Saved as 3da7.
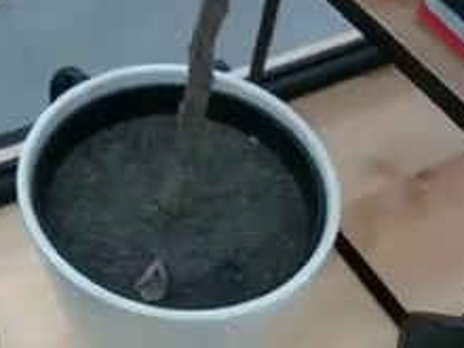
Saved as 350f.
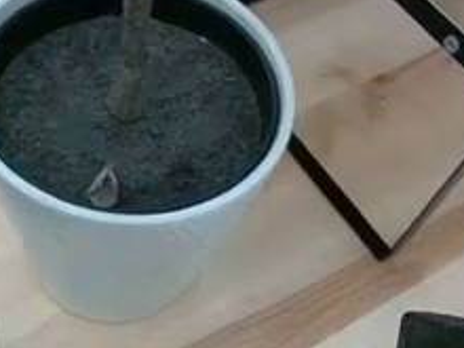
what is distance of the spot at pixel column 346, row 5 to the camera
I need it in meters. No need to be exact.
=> 0.52 m
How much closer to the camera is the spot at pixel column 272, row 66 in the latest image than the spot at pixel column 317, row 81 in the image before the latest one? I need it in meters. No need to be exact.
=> 0.24 m
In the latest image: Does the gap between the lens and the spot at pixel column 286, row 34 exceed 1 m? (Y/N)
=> N
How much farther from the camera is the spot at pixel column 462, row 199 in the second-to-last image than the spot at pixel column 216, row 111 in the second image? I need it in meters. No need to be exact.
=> 0.19 m
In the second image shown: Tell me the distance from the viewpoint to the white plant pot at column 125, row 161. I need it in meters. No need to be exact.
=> 0.27 m
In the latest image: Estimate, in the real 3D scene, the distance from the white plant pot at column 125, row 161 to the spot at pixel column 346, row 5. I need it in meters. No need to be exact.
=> 0.30 m
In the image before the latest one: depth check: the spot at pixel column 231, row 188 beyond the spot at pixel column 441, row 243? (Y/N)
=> N
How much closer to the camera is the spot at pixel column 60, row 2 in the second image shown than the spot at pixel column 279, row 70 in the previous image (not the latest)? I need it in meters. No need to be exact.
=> 0.22 m
